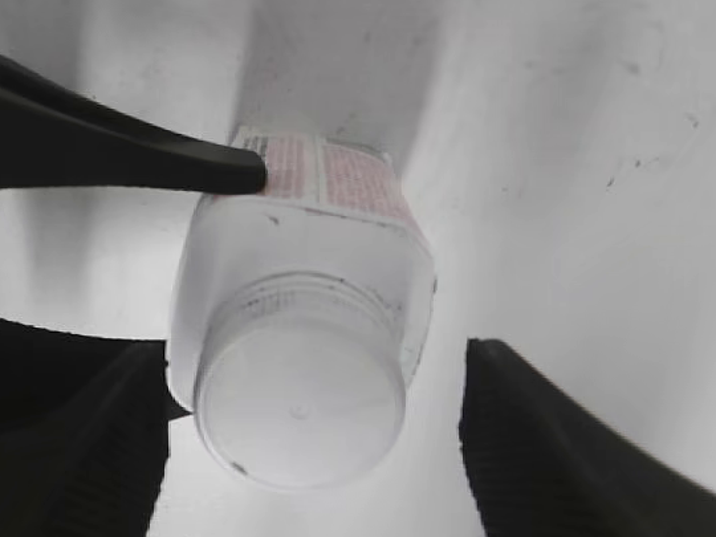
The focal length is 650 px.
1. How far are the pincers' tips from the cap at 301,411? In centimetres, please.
0.5 cm.
